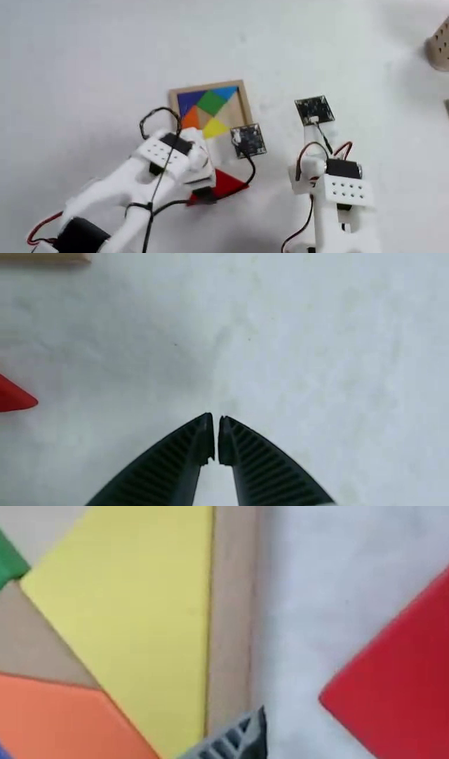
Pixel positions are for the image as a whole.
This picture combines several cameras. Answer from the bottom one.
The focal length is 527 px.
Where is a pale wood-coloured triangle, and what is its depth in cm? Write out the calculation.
Pixel: (24, 636)
Edge pixels: (19, 675), (30, 601)
Span in the image = sqrt((30 - 19)^2 + (675 - 601)^2) = 75 px
Physical span ≈ 2.1 cm
Depth = focal length * physical span / span in the image = 527 * 2.1 / 75 = 14.8 cm
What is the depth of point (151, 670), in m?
0.136
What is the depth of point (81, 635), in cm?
13.8
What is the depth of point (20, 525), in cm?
14.0
